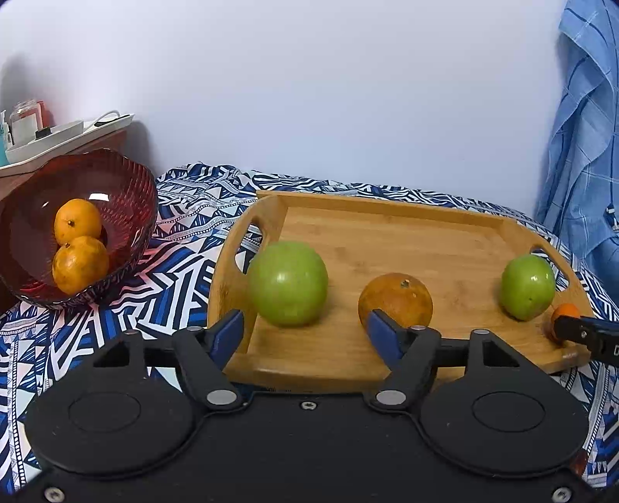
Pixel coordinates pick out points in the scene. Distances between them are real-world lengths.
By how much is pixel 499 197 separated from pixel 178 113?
28.93 inches

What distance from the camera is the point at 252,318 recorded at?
206 millimetres

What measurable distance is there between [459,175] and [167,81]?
0.64m

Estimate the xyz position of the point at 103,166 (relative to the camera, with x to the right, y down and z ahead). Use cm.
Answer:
(-26.1, -9.9, 29.3)

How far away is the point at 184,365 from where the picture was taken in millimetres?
74

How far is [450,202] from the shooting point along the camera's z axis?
480 mm

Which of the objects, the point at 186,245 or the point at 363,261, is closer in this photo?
the point at 363,261

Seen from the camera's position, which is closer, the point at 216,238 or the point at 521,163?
the point at 216,238

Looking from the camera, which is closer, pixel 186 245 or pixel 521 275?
pixel 521 275

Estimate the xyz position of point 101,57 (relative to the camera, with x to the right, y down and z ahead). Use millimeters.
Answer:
(-470, -424, 424)

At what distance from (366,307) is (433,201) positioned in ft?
1.19

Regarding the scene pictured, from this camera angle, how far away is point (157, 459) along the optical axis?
37mm

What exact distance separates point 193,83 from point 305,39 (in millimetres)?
233

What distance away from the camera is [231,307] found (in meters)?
0.20

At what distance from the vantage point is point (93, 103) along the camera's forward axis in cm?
48.4

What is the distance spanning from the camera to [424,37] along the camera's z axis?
0.40 meters

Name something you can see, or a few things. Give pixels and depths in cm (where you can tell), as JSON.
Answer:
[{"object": "green apple", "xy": [287, 283], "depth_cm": 18.0}, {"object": "wooden tray", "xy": [387, 228], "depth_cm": 33.4}, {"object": "red glass bowl", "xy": [128, 194]}]

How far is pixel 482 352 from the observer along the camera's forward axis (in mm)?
77
